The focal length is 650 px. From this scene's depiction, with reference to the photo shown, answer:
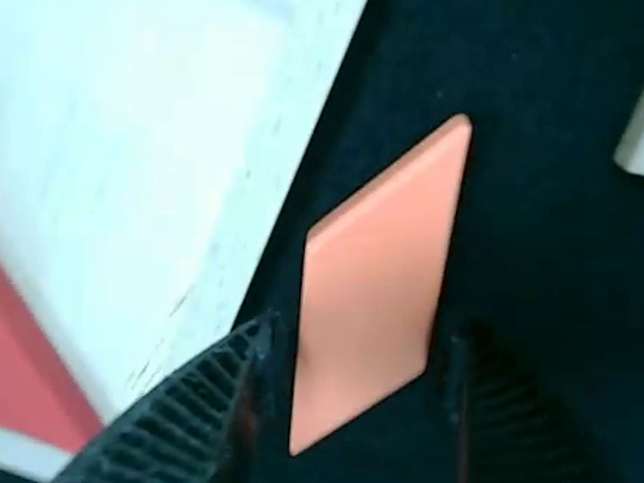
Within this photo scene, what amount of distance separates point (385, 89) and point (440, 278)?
0.125 feet

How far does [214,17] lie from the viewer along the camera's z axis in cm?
11.1

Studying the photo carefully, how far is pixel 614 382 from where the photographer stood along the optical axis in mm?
139

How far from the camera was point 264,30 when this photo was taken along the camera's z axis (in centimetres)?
11.2

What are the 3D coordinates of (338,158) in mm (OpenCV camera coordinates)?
(3, -15, 121)

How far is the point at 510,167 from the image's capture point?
0.121 metres

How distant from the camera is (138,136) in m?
0.120

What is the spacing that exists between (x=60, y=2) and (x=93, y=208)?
3.7 centimetres

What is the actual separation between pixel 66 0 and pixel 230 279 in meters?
0.058

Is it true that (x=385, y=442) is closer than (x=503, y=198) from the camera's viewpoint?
No

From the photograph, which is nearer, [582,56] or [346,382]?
[582,56]

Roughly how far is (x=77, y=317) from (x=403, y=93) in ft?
0.262

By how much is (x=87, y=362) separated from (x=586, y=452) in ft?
0.327

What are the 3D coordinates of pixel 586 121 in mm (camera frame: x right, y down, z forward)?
(48, -22, 117)

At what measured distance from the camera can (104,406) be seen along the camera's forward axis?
143mm

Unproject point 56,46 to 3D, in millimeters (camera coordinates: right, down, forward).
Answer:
(-46, -34, 114)

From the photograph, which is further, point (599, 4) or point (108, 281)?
point (108, 281)

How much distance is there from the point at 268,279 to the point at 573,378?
69 mm

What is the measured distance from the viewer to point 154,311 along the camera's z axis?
13.4cm

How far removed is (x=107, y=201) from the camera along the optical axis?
12.5cm

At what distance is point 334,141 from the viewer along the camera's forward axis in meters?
0.120
